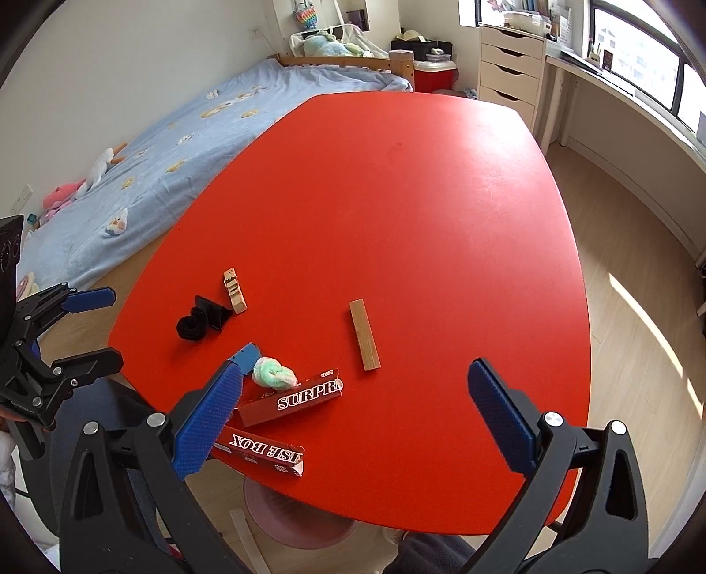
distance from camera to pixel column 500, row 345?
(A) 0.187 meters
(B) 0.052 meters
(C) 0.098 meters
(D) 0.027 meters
(A)
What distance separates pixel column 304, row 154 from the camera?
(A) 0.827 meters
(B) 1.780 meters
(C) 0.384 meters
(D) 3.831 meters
(C)
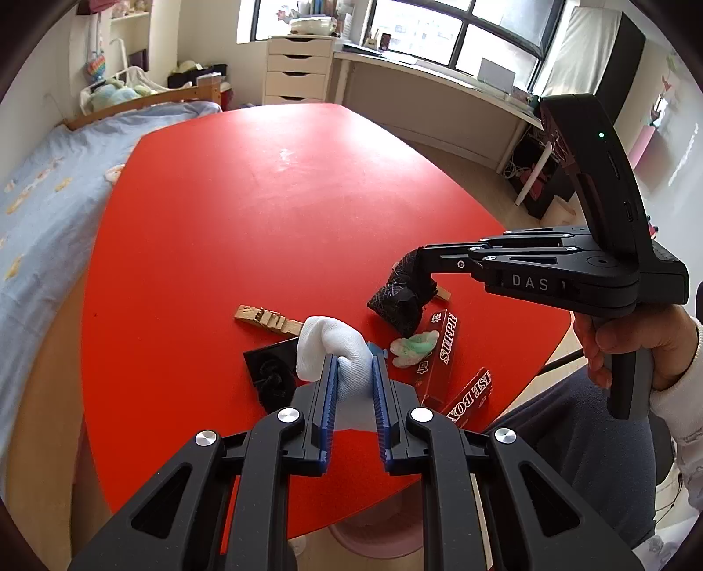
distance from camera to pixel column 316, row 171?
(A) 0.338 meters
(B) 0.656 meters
(A)
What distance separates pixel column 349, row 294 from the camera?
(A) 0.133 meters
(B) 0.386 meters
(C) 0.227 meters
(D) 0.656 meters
(C)
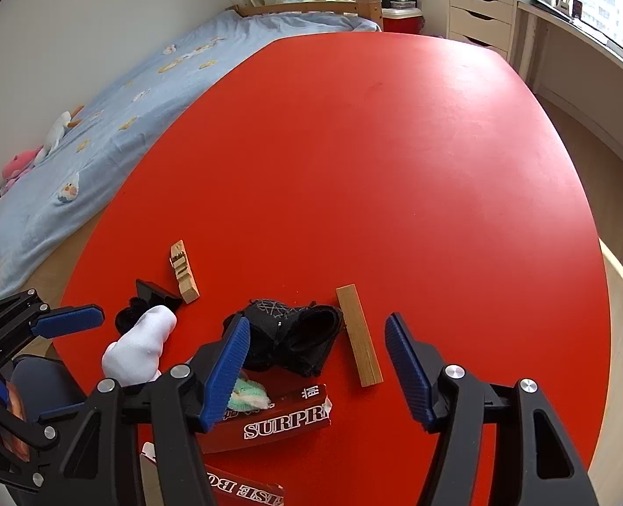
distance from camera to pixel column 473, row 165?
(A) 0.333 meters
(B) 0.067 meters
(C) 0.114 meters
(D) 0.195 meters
(D)
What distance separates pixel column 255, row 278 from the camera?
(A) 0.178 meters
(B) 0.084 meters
(A)
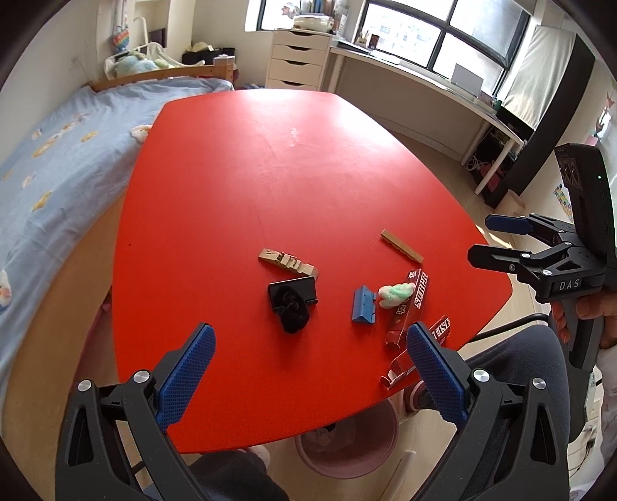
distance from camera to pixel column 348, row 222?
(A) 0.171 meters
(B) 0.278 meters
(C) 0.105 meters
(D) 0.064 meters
(B)
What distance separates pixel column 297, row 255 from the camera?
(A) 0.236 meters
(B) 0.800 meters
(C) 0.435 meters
(A)
